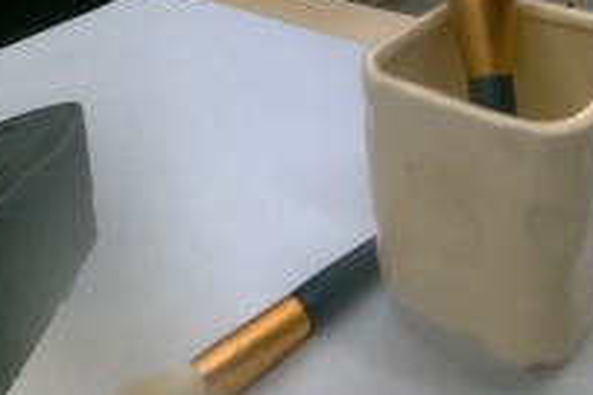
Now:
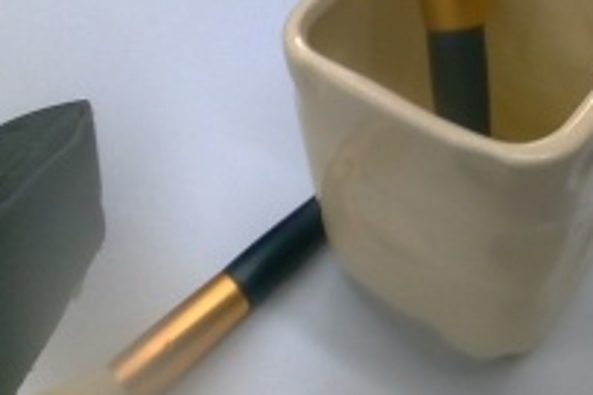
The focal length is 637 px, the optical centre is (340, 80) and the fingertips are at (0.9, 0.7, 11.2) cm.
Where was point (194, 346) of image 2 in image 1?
[261, 357]
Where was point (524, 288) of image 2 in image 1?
[556, 268]
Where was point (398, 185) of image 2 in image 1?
[451, 178]
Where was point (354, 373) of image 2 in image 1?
[404, 385]
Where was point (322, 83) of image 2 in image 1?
[395, 95]
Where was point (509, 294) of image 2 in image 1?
[543, 275]
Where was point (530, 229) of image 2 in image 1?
[558, 201]
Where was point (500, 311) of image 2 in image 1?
[536, 300]
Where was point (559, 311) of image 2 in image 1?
[588, 329]
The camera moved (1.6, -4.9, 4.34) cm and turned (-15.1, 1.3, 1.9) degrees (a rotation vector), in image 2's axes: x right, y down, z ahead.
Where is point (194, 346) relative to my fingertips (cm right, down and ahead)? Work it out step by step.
Same point in image 1: (261, 357)
Lens distortion: small
Corrected for the turn = (261, 357) rotated by (15.1, -1.3, -1.9) degrees = (258, 177)
Disparity in y = 177 − 346 = -169 px
Pixels from centre = 177 − 80 = 97 px
Depth = (focal length × move down − pixels from centre × move ahead) ÷ disparity = (637 × (-4.9) − 97 × 4.34) ÷ (-169) = (-3121.3 − 420.98) ÷ (-169) = -3542.28 ÷ (-169) = 21.0 cm
Right of the camera = (x − centre x) × depth ÷ focal length = (194 − 340) × 21.0 ÷ 637 = -4.8 cm
Down from the camera = (y − centre y) × depth ÷ focal length = (346 − 80) × 21.0 ÷ 637 = 8.8 cm
From the fingertips = (right, down, depth) − fingertips = (-4.8, 8.8, 21.0) − (0.9, 0.7, 11.2) = (-5.7, 8.1, 9.8) cm
Between the fingers? no
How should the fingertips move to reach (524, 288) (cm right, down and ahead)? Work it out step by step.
Same point in image 1: (556, 268)
Lens distortion: small
Corrected for the turn = (556, 268) rotated by (15.1, -1.3, -1.9) degrees = (535, 88)
Disparity in y = 88 − 288 = -200 px
Pixels from centre = 88 − 80 = 8 px
Depth = (focal length × move down − pixels from centre × move ahead) ÷ disparity = (637 × (-4.9) − 8 × 4.34) ÷ (-200) = (-3121.3 − 34.72) ÷ (-200) = -3156.02 ÷ (-200) = 15.8 cm
Right of the camera = (x − centre x) × depth ÷ focal length = (524 − 340) × 15.8 ÷ 637 = 4.6 cm
Down from the camera = (y − centre y) × depth ÷ focal length = (288 − 80) × 15.8 ÷ 637 = 5.2 cm
From the fingertips = (right, down, depth) − fingertips = (4.6, 5.2, 15.8) − (0.9, 0.7, 11.2) = (3.7, 4.5, 4.6) cm
Between the fingers? no
